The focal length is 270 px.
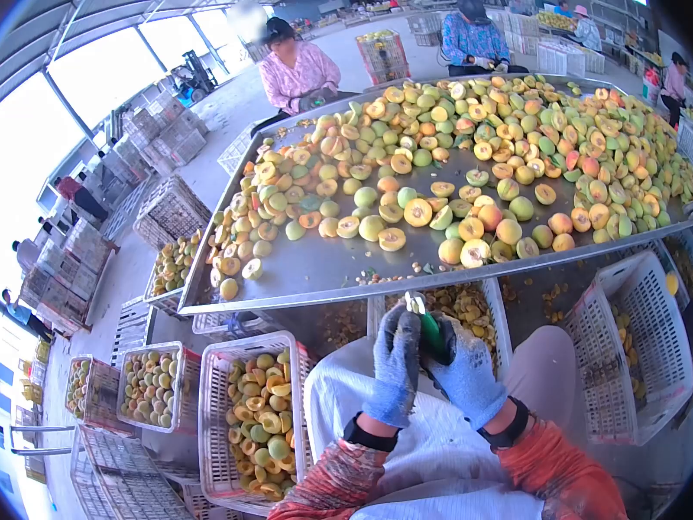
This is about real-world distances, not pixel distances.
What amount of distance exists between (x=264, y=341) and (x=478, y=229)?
2.132 feet

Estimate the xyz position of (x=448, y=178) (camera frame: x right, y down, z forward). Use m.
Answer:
(0.290, -0.233, 0.694)

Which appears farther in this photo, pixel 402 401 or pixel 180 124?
pixel 180 124

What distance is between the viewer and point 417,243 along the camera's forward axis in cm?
62.3

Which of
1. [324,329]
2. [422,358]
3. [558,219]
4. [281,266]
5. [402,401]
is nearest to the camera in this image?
[402,401]

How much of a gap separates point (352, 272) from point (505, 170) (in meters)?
0.51

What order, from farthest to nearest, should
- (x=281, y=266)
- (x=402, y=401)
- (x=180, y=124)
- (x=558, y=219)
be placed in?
(x=180, y=124) > (x=281, y=266) > (x=558, y=219) > (x=402, y=401)

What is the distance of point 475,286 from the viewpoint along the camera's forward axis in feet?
2.55

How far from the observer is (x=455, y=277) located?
1.594 feet

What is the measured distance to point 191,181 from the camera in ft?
8.86

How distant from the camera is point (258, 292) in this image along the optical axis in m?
0.71

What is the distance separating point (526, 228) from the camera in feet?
1.81

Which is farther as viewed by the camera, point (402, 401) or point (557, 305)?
point (557, 305)

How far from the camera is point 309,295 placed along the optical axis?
573 millimetres

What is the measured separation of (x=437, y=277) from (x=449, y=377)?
0.896 ft

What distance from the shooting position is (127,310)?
4.692 feet

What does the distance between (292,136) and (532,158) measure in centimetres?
110.8

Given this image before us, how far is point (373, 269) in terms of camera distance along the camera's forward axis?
0.62 metres

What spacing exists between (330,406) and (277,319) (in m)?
0.57

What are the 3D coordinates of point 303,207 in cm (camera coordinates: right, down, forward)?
(-12.8, -15.6, 77.0)

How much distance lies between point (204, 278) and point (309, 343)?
0.45m

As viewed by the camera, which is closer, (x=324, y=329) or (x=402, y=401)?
(x=402, y=401)

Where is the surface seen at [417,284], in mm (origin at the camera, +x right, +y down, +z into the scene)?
(138, 46, 505)
